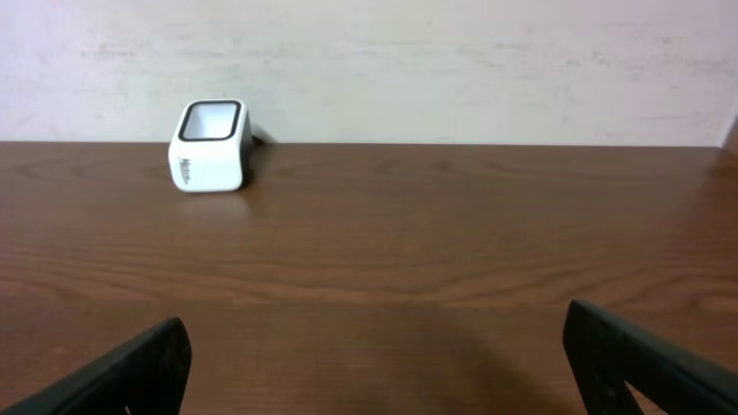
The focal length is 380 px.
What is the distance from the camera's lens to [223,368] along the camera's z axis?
26.9 cm

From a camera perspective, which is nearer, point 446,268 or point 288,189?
point 446,268

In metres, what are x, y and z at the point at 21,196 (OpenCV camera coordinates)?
(-0.440, -0.012, 0.473)

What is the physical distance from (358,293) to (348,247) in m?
0.066

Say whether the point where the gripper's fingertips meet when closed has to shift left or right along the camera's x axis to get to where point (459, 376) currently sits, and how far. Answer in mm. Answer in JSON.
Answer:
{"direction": "right", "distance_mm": 67}

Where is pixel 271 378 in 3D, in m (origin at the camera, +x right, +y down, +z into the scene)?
(-0.066, 0.122, 0.263)

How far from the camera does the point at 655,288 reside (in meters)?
0.334

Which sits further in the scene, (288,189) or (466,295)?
(288,189)

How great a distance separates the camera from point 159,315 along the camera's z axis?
12.23 inches

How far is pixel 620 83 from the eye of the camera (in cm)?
54.1

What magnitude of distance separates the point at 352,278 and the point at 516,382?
156 mm

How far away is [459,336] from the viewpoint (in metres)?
0.292

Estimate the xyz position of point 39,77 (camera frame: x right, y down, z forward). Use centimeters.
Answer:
(-50.1, -19.7, 57.0)

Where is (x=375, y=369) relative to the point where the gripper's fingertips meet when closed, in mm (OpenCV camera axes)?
(7, 83, 173)

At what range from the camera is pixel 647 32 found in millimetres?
504

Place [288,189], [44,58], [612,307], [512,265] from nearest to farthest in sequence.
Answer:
1. [612,307]
2. [512,265]
3. [288,189]
4. [44,58]

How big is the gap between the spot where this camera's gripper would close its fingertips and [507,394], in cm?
20.6

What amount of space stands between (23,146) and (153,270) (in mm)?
455

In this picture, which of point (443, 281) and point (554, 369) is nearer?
point (554, 369)

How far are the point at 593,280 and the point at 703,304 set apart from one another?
0.282 ft

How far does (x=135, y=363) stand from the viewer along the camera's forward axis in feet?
0.245

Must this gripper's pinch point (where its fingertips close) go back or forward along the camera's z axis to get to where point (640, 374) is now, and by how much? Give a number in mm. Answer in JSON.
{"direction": "back", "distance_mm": 25}

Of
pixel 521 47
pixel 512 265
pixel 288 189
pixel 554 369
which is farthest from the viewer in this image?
pixel 521 47

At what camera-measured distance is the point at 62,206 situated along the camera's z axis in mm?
452

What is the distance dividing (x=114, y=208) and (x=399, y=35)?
430 mm

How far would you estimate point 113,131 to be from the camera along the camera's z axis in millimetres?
613

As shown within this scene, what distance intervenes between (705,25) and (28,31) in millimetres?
942
